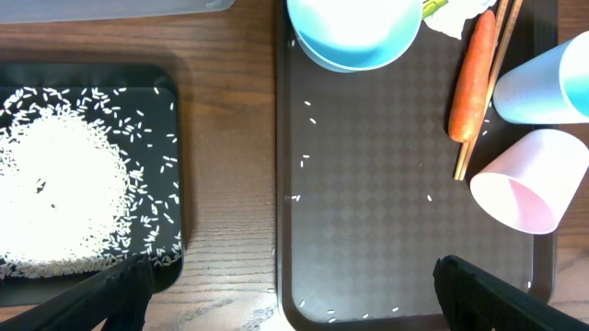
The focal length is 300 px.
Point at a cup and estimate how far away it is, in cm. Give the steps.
Pixel: (548, 148)
Edges: (503, 223), (554, 129)
Span in pixels = √((554 - 503)² + (223 - 129)²) = 107 px
Actual span ≈ 10.2 cm
Depth = focal length · actual span / span in pixels = 300 · 10.2 / 107 = 28.6 cm
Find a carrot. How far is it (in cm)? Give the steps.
Pixel: (467, 113)
Edges: (460, 74), (488, 78)
Span in pixels = √((488 - 460)² + (78 - 74)²) = 28 px
Actual span ≈ 2.6 cm
Depth = focal length · actual span / span in pixels = 300 · 2.6 / 28 = 27.9 cm
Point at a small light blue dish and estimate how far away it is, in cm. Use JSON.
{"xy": [356, 33], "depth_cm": 29.4}
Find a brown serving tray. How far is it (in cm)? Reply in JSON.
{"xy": [366, 233], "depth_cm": 30.2}
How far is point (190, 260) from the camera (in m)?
0.280
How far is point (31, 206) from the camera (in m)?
0.256
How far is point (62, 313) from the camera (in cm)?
6.1
